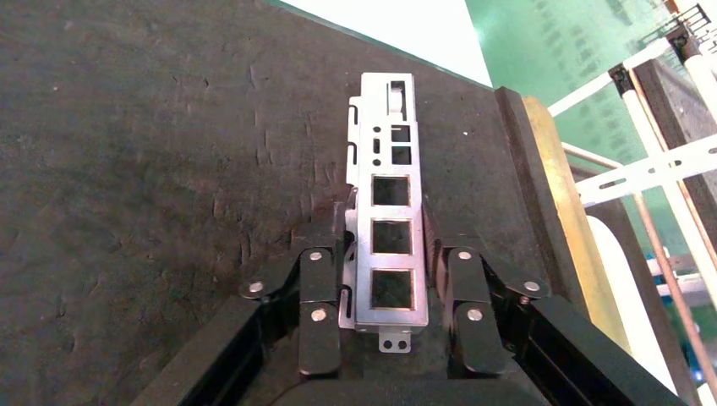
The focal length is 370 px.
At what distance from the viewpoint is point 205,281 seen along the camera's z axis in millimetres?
152

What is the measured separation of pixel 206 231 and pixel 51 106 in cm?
7.5

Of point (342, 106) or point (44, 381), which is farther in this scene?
point (342, 106)

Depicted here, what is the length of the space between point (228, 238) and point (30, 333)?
7.2 centimetres

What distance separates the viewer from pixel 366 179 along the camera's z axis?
16.6cm

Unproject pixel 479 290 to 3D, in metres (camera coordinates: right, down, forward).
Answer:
(0.034, 0.024, 0.105)

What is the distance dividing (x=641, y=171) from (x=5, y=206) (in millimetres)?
557

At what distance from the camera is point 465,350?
8.6 centimetres

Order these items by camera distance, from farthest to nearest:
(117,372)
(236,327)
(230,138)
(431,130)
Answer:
(431,130) > (230,138) > (117,372) > (236,327)

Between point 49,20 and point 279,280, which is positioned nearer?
point 279,280

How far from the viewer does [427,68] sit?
0.944 ft

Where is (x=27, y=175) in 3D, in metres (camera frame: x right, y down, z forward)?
(-0.120, -0.012, 0.131)

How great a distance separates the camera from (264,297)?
104 millimetres

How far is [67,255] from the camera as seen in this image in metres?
0.13

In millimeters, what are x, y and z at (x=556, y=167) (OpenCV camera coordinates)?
(179, -37, 332)

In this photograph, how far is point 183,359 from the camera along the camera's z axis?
0.276ft

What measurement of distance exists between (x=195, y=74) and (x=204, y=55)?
0.01 m

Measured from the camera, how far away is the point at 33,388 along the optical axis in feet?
0.38

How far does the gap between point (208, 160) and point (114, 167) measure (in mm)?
37

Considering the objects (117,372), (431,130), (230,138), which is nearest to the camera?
(117,372)

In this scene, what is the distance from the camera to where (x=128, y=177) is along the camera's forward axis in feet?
0.49
